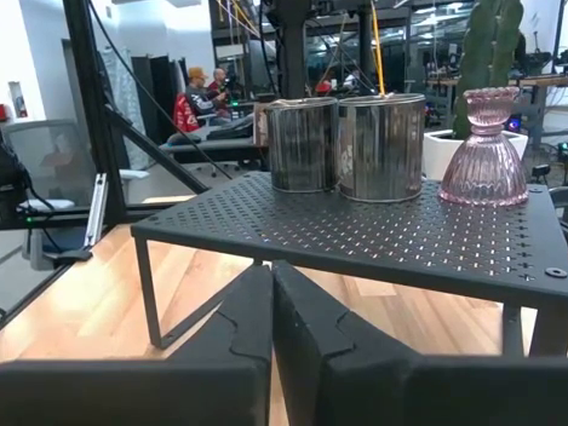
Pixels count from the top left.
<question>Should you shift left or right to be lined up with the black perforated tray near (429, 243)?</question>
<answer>Right</answer>
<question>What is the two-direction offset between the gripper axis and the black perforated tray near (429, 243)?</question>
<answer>Right by 12.1 centimeters and down by 5.8 centimeters</answer>
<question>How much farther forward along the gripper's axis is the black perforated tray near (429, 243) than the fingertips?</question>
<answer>Approx. 14.5 centimeters</answer>
